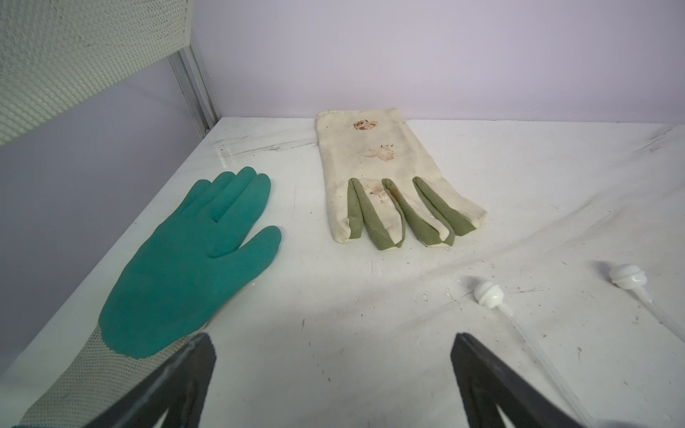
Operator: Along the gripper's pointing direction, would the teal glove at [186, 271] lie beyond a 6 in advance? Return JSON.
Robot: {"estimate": false}
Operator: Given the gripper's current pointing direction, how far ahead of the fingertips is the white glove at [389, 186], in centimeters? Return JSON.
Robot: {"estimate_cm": 18.6}
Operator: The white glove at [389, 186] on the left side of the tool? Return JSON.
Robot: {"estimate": false}
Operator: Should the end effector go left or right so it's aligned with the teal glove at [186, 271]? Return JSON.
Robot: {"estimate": "left"}
